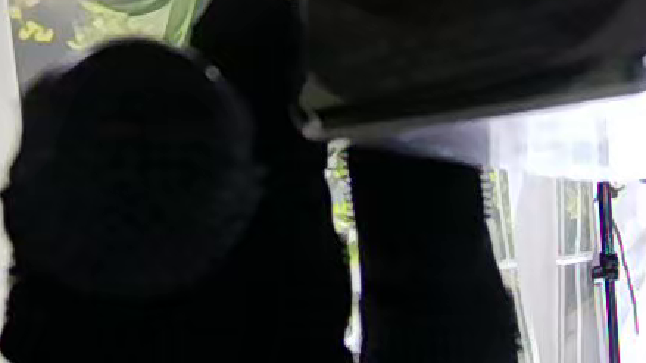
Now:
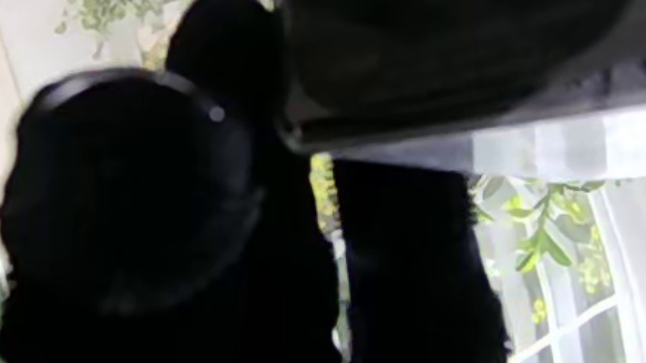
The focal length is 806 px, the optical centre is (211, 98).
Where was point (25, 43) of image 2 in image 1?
out of view
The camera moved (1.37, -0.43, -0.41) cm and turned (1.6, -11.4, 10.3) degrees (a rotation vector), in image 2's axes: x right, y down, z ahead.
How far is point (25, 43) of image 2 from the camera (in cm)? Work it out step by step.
Match in image 1: out of view, so can't triangulate
Depth ≈ 49.9 cm
